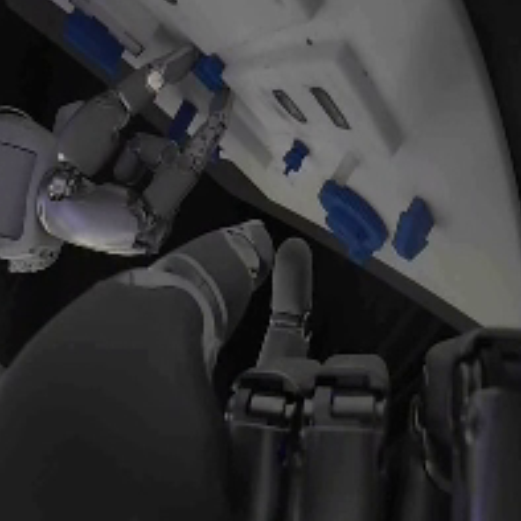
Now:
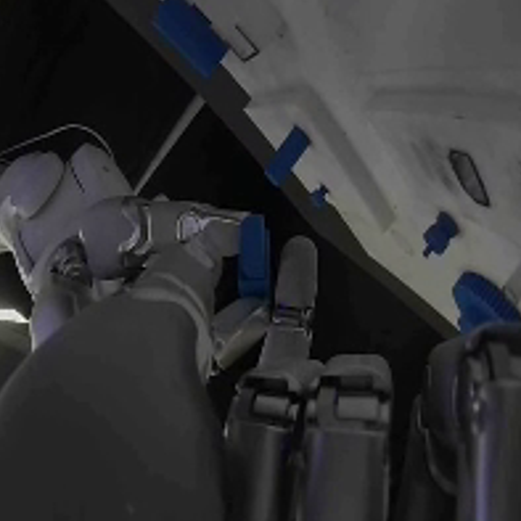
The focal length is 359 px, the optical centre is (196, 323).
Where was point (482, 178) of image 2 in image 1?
[295, 103]
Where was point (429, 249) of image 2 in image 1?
[289, 169]
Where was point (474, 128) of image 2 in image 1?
[277, 72]
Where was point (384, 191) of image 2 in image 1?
[257, 136]
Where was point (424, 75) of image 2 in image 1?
[248, 45]
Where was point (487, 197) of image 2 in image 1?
[303, 115]
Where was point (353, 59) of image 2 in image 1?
[203, 44]
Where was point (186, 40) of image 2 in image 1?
[89, 46]
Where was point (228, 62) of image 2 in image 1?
[127, 57]
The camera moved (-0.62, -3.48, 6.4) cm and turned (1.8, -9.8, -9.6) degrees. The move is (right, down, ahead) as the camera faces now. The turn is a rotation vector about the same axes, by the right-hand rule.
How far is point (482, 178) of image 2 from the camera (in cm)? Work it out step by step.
Same point in image 1: (295, 103)
Lens distortion: too large to triangulate
Estimated depth: about 10.0 cm
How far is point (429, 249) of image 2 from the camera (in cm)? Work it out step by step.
Same point in image 1: (289, 169)
Lens distortion: too large to triangulate
Estimated depth: about 17.1 cm
